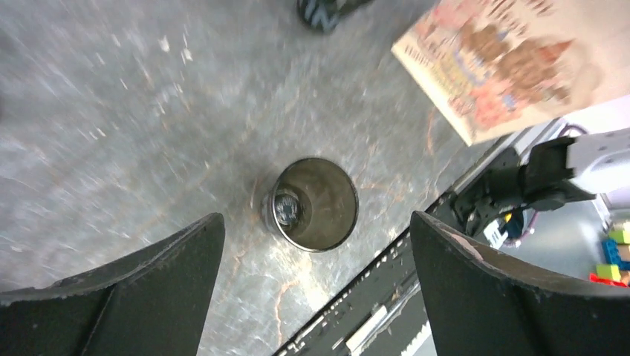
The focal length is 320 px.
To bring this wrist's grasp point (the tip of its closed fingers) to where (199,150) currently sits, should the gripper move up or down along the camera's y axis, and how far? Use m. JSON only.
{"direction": "up", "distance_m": 0.050}

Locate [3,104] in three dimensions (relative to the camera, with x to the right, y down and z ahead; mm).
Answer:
(-283, -66, 285)

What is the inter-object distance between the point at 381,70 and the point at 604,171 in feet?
1.000

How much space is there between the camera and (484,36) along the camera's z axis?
0.403 metres

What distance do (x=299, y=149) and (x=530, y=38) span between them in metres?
0.302

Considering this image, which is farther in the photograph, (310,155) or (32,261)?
(310,155)

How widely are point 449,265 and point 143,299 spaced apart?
89 millimetres

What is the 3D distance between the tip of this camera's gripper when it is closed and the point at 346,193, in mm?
178

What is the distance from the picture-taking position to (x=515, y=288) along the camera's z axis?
0.070 m

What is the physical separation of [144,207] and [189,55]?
0.578 feet

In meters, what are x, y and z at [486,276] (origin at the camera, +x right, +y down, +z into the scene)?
(0.042, 0.025, 0.081)

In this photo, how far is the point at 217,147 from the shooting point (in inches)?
14.18

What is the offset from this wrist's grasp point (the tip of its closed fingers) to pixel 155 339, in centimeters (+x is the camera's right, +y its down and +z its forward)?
(-4.3, 2.5, -6.3)

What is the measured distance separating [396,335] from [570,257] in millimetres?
436

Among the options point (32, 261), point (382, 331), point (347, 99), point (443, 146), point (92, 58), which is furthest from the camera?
point (443, 146)

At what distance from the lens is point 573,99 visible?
0.384 m

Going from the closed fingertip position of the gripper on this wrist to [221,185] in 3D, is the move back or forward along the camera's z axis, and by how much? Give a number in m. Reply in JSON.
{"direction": "forward", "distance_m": 0.206}

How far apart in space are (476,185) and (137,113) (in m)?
0.486

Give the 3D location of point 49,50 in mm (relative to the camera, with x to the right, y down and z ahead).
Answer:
(-261, -125, 307)

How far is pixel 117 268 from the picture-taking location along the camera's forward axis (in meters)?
0.084

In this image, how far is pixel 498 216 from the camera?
1.758 feet

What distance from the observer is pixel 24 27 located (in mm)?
301

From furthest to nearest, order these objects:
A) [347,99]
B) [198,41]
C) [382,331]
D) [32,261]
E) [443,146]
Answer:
[443,146] → [347,99] → [382,331] → [198,41] → [32,261]

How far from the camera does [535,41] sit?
1.211 ft

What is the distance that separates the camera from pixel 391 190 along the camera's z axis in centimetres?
45.6

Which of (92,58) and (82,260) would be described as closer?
(82,260)
